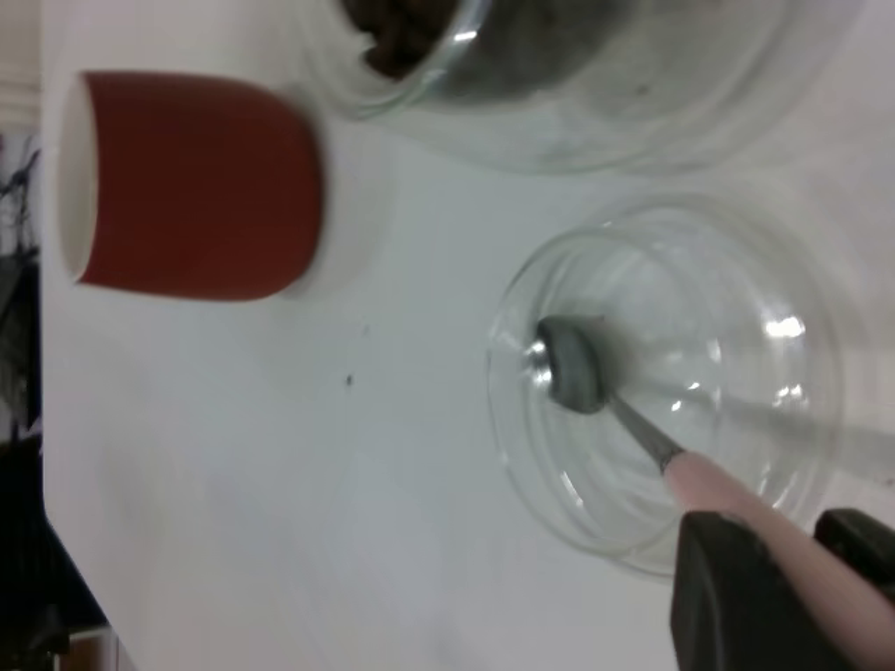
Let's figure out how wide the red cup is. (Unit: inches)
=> 4.2 inches wide.
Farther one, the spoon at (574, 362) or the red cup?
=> It's the red cup.
